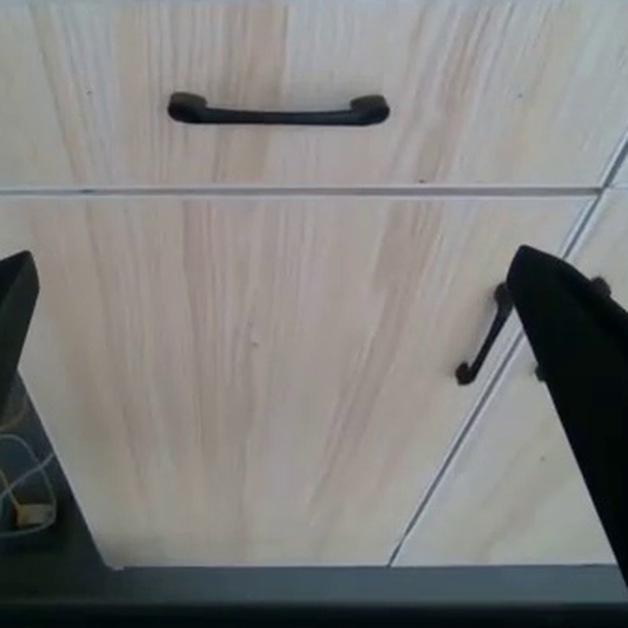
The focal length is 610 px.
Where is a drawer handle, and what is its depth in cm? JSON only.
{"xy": [280, 110], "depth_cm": 36.9}
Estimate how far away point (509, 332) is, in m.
0.56
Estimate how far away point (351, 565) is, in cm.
107.2
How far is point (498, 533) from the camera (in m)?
1.00
